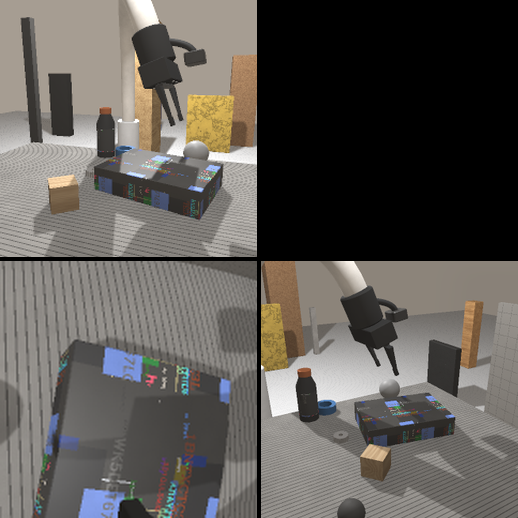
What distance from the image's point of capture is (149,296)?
27.6 cm

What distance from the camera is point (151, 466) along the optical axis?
19.7 centimetres

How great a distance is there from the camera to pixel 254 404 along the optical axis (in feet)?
1.039

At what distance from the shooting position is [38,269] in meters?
0.232

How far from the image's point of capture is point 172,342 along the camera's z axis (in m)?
0.277

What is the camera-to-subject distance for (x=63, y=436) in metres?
0.173

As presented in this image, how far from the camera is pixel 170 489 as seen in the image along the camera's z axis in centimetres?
20.2

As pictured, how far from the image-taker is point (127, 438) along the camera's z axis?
0.192 m
